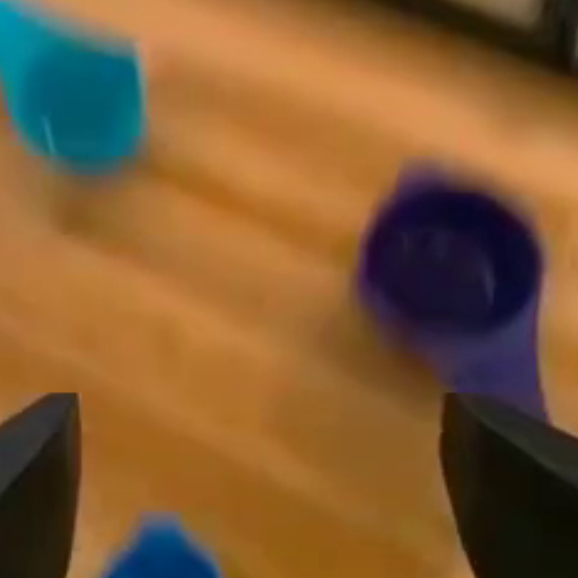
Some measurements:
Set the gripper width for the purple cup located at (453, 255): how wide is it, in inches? Looks like 3.0 in.
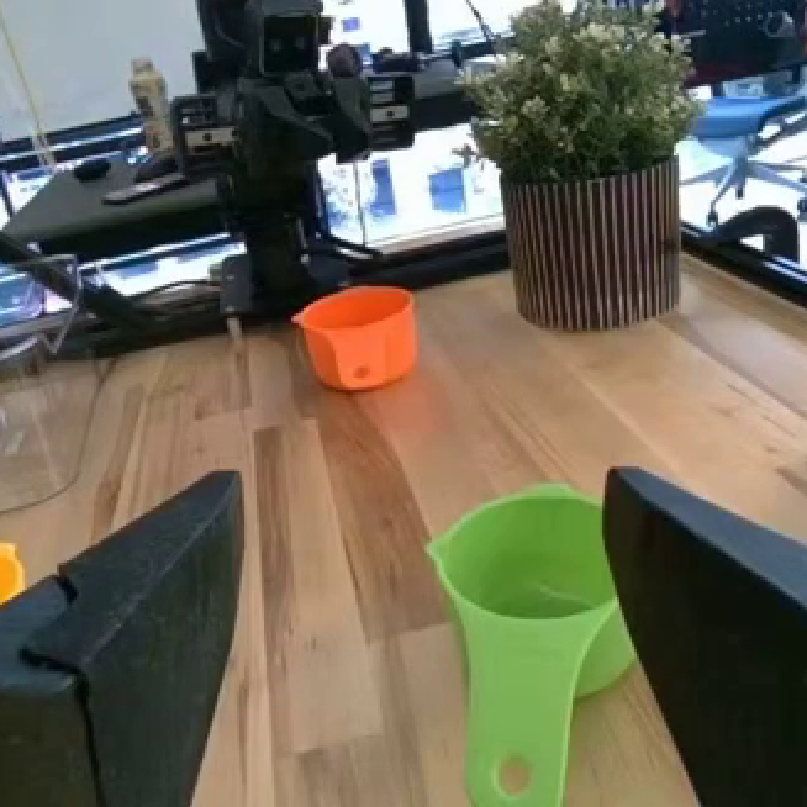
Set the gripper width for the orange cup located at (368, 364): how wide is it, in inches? Looks like 3.1 in.
